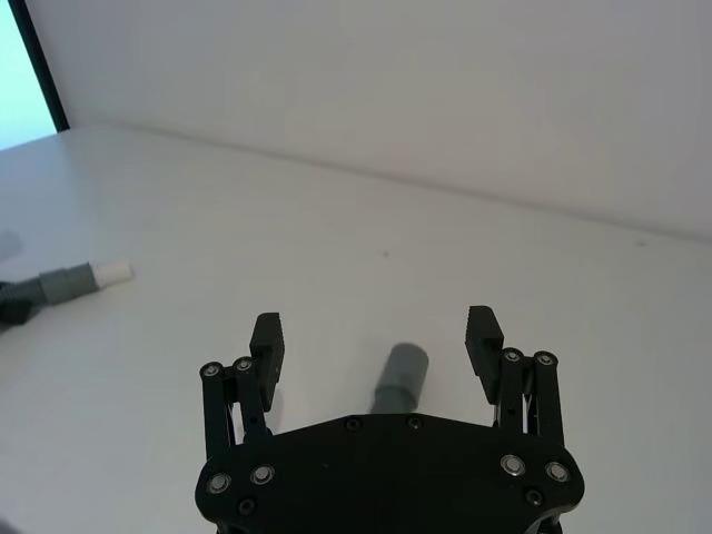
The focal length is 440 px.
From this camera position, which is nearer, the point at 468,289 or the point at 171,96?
the point at 468,289

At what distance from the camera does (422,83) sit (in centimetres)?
50.4

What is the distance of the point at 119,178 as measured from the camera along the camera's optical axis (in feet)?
1.877

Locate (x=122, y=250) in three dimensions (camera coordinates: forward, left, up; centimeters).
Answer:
(44.3, 24.0, 1.6)

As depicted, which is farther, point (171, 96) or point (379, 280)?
point (171, 96)

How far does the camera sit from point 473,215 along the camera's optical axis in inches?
19.80

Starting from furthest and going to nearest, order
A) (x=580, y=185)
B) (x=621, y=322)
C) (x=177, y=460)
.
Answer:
(x=580, y=185) → (x=621, y=322) → (x=177, y=460)

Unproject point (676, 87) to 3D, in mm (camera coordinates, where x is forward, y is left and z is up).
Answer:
(420, -310, 175)

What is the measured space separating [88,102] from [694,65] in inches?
32.99

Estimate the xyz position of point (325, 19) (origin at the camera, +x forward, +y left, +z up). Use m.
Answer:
(0.501, 0.038, 0.286)

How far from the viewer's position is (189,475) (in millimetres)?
248

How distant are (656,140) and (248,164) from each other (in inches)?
19.38

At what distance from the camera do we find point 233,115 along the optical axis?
63.1cm

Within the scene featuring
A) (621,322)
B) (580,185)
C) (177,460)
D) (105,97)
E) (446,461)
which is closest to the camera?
(446,461)

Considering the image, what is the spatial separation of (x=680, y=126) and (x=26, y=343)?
0.622 metres

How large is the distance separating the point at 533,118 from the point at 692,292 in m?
0.237

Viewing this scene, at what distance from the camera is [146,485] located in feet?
0.800

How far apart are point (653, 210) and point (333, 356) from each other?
41.5 centimetres

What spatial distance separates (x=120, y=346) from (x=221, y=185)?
0.918 feet

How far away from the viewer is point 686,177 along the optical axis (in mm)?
462

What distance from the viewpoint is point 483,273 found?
0.413m

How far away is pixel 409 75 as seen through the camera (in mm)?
503

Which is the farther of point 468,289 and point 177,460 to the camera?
point 468,289
